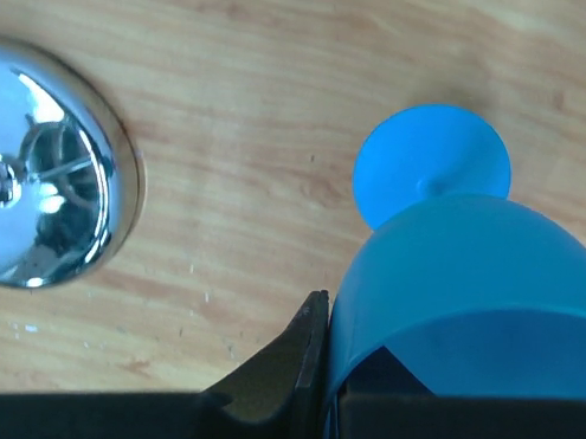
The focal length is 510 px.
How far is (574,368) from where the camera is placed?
12.3 cm

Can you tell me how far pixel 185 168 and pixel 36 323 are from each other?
0.160 metres

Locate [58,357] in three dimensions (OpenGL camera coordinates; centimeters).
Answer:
(-16.0, -9.6, -37.0)

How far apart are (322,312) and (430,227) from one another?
3.3cm

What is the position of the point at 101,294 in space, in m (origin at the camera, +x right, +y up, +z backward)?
(-0.123, -0.049, -0.345)

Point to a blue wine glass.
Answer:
(522,310)

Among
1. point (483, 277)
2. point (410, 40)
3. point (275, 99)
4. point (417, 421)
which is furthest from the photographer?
point (275, 99)

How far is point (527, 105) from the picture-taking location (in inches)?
10.12

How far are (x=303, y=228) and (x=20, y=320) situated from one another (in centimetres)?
20.8

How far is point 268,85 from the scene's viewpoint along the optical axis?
0.919ft

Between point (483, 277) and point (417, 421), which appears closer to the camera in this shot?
point (417, 421)

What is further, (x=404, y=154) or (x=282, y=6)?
(x=282, y=6)

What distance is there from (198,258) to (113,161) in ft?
0.245

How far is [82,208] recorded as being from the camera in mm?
303

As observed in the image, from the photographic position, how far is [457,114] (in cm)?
22.1

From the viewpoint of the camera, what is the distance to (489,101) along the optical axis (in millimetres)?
260

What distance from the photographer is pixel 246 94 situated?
0.284m

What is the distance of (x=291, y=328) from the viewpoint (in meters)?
0.113
